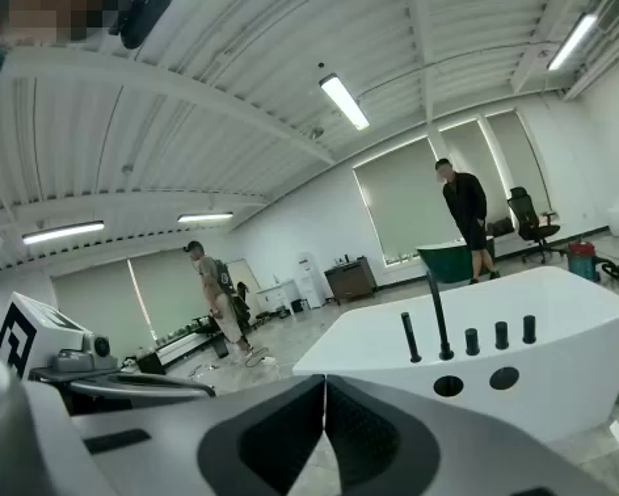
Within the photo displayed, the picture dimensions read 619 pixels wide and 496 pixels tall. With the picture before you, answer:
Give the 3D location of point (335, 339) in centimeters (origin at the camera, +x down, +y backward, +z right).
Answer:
(52.8, -106.4, 14.6)

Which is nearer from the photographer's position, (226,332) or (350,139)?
(226,332)

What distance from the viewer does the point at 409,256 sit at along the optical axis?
12.014 feet

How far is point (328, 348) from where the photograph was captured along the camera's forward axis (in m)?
0.972

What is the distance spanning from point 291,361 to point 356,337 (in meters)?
1.518

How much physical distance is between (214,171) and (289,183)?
5.734 ft

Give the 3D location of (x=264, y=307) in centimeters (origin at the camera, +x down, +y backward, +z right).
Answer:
(152.8, -493.8, -119.1)

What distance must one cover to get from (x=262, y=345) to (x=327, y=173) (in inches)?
142.89

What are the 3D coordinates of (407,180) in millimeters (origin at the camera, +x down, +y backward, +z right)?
(-1350, -3547, 1856)

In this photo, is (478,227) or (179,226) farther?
(179,226)

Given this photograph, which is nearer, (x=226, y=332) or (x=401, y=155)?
(x=226, y=332)

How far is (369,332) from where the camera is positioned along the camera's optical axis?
0.979 meters

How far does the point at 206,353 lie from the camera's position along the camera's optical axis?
354.4 centimetres

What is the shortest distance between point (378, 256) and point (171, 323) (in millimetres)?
5068

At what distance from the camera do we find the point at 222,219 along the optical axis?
5.300 metres

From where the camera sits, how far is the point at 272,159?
11.028ft

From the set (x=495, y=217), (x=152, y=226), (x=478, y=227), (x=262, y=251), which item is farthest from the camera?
(x=262, y=251)

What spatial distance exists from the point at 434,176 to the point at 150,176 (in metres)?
4.625

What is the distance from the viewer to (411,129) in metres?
3.333

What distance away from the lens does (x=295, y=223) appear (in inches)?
184.97

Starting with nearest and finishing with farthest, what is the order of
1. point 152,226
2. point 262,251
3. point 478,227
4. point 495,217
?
point 478,227
point 495,217
point 152,226
point 262,251

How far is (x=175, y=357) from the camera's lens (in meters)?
3.585

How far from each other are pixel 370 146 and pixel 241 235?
4016 millimetres
